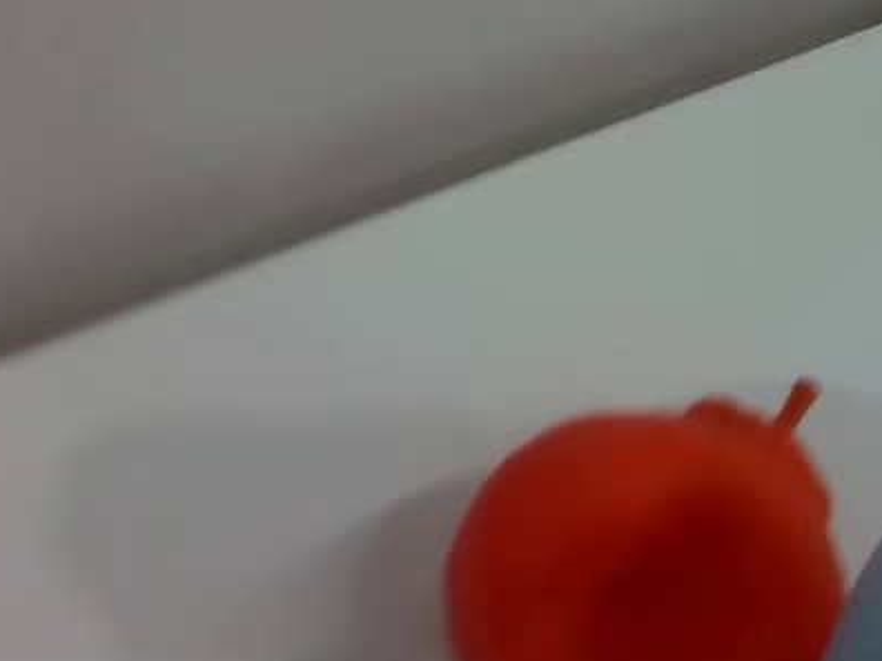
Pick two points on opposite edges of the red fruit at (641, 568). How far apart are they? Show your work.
True size ≈ 8.0 cm
Opposite edges: (445, 597), (833, 541)
Size in the image = √((833 − 445)² + (597 − 541)²) = 392 px
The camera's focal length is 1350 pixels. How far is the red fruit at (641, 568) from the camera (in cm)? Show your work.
Distance from the camera = focal length × true size / size in the image = 1350 × 8.0 / 392 = 27.6 cm
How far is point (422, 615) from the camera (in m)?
0.30
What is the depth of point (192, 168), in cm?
35.3
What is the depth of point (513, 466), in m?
0.28
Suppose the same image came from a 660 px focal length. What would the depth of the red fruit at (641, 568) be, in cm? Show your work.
Distance from the camera = focal length × true size / size in the image = 660 × 8.0 / 392 = 13.5 cm
